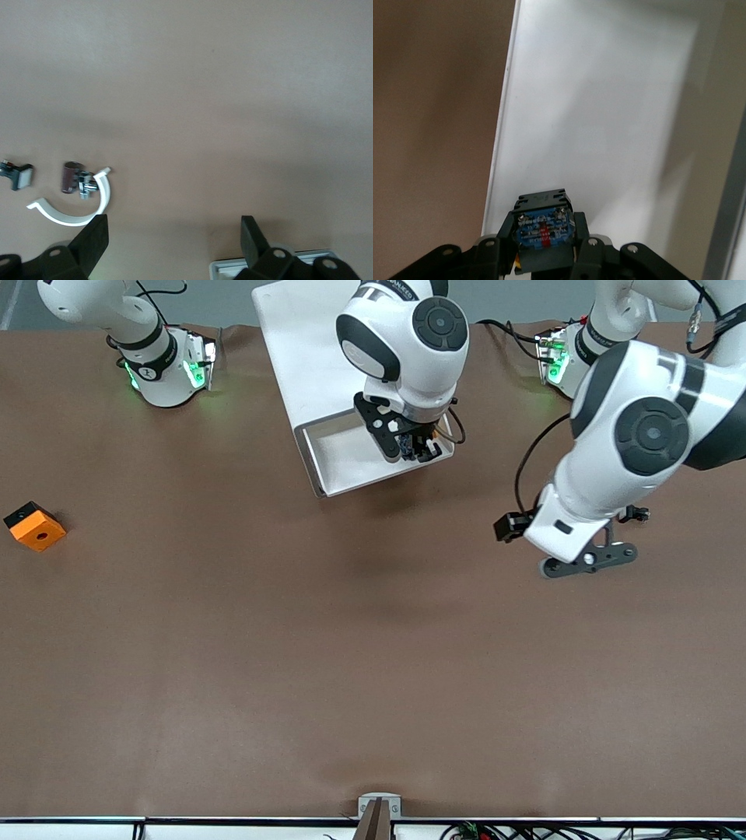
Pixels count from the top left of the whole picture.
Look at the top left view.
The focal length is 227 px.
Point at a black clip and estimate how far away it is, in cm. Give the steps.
Pixel: (17, 175)
Endpoints: (13, 189), (17, 165)
Size in the image = sqrt((17 - 13)^2 + (189 - 165)^2) = 24 px
Actual size: about 5.0 cm
Distance = focal length * actual size / size in the image = 227 * 5.0 / 24 = 47.3 cm
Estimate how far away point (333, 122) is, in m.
0.429
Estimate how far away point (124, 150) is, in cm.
45.6
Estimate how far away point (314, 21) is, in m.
0.379
